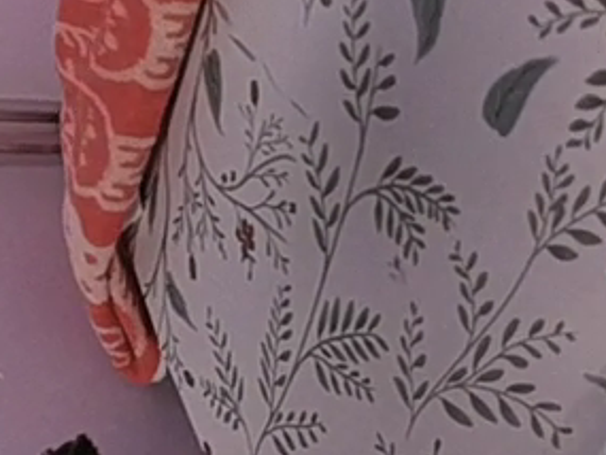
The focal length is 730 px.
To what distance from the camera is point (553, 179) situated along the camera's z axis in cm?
14.7

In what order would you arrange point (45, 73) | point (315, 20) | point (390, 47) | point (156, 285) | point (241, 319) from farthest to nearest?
point (45, 73)
point (156, 285)
point (241, 319)
point (315, 20)
point (390, 47)

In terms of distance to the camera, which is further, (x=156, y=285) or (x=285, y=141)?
(x=156, y=285)

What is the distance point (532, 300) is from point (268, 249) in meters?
0.110

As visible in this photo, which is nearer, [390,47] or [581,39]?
[581,39]

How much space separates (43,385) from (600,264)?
315 mm

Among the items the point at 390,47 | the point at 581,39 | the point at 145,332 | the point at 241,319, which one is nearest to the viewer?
the point at 581,39

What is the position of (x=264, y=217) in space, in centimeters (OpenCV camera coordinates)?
(-1.3, -0.3, 24.5)

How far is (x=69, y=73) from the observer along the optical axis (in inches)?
13.87

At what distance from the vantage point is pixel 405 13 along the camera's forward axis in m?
0.181

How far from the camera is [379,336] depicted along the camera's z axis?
0.199m

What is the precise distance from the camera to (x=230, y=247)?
26.7cm

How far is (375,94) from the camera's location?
0.193 meters

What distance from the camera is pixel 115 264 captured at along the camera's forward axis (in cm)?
33.9

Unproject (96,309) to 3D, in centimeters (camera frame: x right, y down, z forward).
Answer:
(-10.2, 4.2, 34.9)

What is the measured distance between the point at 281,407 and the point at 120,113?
5.09 inches

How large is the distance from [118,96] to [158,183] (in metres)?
0.052

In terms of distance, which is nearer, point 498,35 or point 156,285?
point 498,35

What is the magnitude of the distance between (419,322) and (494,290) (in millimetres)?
28

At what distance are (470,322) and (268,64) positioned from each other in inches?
4.48

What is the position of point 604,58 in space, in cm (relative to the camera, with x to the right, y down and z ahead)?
(6.0, -3.3, 13.3)

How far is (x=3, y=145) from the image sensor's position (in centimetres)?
44.0

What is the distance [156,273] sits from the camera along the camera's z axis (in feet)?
1.081
